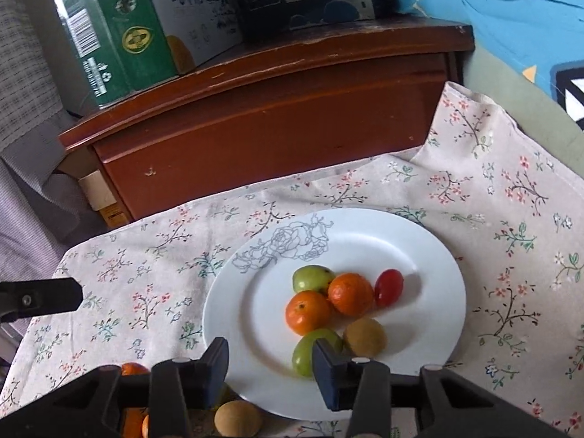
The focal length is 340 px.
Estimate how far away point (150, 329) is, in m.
0.297
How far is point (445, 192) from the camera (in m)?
0.308
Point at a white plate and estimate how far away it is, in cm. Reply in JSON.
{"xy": [251, 292], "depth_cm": 28.6}
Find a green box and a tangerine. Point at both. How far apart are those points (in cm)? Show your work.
Green box: at (104, 6), depth ≈ 23.3 cm
Tangerine: at (308, 312), depth ≈ 22.5 cm
Difference across the image ≈ 35.7 cm
Depth difference = 23.3 - 22.5 = 0.8 cm
Straight-line distance = √(difference across the image² + depth difference²) = √(35.7² + 0.8²) = 35.7 cm
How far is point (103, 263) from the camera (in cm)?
40.7
